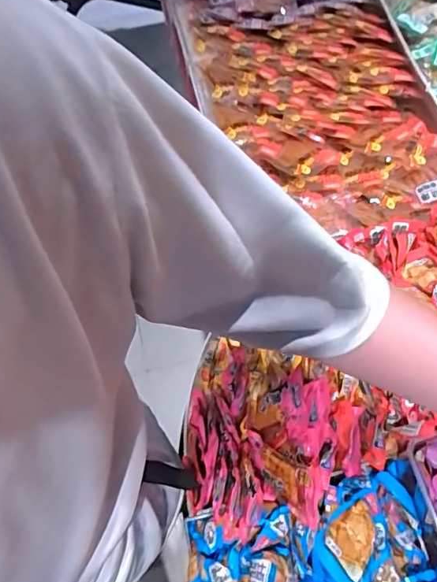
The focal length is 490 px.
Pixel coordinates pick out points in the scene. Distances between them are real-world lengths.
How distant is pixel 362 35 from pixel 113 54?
0.835 m

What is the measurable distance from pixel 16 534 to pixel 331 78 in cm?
82.9

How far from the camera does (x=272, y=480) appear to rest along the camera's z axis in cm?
53.8

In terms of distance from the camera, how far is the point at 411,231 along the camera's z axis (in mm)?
696

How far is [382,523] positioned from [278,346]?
0.980 feet

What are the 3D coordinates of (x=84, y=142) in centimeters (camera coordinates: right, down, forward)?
(-5.6, -6.3, 20.8)

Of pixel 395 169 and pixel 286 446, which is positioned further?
pixel 395 169

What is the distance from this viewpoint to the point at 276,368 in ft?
2.039

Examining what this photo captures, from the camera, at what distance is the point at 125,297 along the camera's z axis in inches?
11.51

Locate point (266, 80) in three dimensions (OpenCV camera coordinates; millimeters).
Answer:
(90, -391, 889)

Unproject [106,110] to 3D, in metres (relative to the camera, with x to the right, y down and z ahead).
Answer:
(-0.048, -0.078, 0.212)

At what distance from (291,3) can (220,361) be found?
0.765 m

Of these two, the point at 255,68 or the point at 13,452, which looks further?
the point at 255,68

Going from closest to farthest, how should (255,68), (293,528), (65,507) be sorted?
(65,507) < (293,528) < (255,68)

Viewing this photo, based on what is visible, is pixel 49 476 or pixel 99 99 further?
pixel 49 476

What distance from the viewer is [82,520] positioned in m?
0.380

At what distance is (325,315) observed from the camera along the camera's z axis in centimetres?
36.8

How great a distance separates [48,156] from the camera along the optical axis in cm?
19.9

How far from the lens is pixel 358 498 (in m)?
0.543

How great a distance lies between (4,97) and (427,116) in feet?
2.759

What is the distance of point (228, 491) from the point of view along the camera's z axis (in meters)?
0.554

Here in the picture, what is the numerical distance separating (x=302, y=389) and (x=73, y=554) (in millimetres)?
287

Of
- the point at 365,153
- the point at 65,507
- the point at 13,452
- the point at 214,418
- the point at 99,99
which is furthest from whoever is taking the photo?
the point at 365,153
